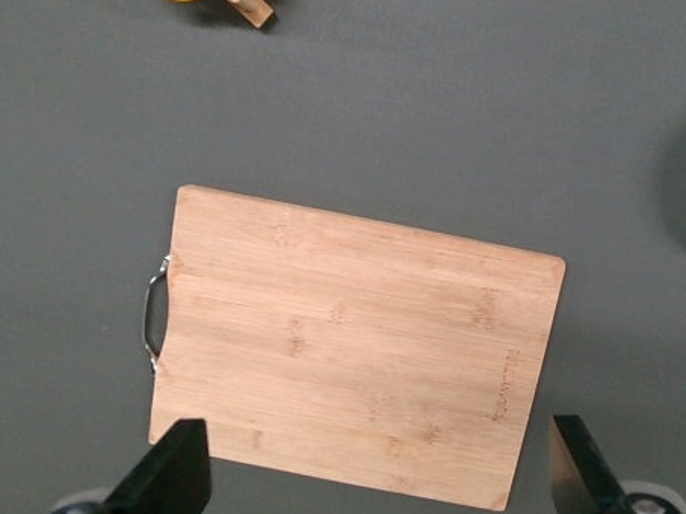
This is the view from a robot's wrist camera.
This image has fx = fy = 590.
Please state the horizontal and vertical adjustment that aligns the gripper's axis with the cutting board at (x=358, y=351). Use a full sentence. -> To center the cutting board at (x=358, y=351) on the tool axis, the gripper moves 1.7in left and 2.8in down.
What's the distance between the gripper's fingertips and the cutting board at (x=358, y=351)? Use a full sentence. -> Right now, the cutting board is 14.0in from the gripper tips.
